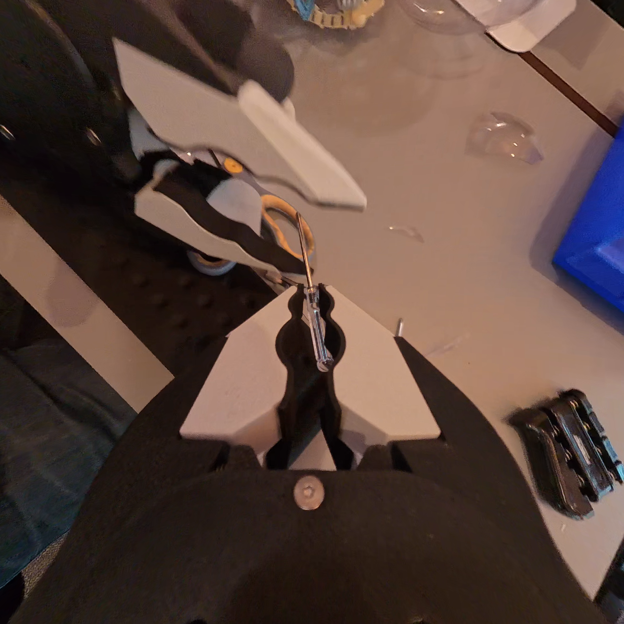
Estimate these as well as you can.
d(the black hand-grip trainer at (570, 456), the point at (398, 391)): 26.8 cm
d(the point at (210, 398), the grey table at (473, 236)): 29.8 cm
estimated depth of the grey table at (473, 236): 27.3 cm
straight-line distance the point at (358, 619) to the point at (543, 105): 49.4 cm
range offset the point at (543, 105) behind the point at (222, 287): 11.0 cm
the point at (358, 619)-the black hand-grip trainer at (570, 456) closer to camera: The point at (358, 619)
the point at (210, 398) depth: 7.2 cm
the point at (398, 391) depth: 7.4 cm
